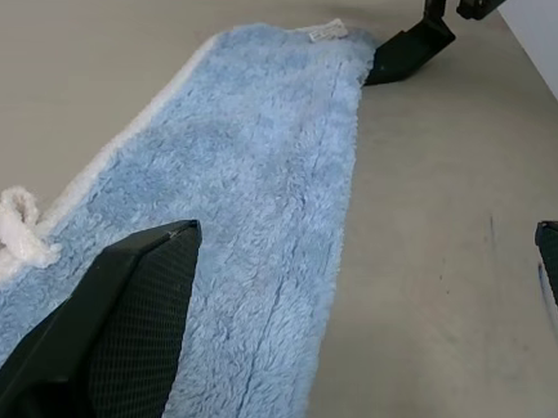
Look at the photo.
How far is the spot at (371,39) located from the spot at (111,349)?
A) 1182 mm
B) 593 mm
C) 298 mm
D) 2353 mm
C

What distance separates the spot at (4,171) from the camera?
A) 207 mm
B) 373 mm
A

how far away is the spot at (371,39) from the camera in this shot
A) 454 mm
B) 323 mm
B

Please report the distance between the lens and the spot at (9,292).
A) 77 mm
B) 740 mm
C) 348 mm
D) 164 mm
D

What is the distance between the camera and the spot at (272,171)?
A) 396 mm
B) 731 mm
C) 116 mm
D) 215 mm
D

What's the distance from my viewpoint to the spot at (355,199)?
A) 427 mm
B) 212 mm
B

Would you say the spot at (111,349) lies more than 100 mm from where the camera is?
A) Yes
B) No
B

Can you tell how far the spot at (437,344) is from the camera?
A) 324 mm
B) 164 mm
B

